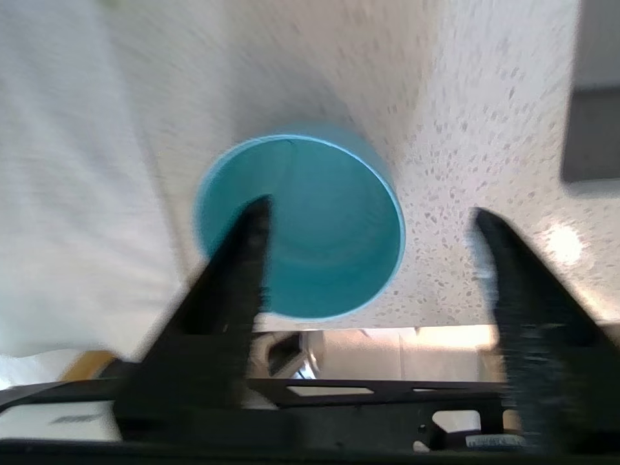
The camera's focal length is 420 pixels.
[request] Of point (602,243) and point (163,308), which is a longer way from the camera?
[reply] point (163,308)
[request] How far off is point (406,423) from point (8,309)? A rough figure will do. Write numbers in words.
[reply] thirty-two centimetres
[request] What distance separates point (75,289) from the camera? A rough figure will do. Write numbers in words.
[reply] thirty-two centimetres
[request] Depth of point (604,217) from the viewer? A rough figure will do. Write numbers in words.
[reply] twenty-five centimetres
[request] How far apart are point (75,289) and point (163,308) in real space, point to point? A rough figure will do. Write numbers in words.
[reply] seven centimetres
